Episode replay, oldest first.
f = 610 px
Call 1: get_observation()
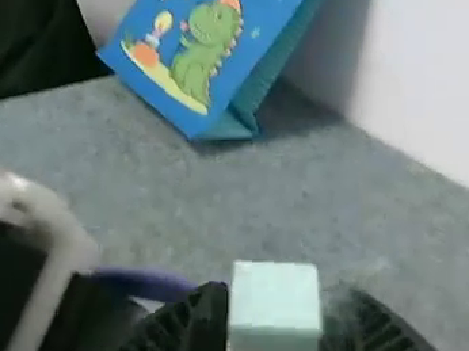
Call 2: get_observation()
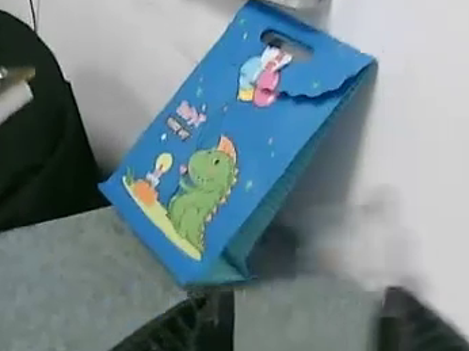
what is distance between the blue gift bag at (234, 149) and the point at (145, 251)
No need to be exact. 14cm
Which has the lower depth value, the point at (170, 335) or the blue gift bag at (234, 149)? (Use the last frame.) the point at (170, 335)
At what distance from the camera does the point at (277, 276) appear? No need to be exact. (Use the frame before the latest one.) 13cm
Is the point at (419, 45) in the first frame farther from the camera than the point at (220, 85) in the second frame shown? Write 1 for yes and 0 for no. 0
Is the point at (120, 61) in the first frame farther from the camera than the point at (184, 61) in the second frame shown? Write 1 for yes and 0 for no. 0
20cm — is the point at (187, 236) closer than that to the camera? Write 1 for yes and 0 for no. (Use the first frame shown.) 0
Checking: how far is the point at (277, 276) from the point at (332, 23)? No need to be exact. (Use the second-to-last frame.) 50cm
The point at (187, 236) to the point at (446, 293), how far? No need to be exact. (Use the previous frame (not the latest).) 18cm
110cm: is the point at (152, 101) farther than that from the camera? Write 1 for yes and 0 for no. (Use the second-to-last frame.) 0
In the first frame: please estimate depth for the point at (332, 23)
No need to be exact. 59cm
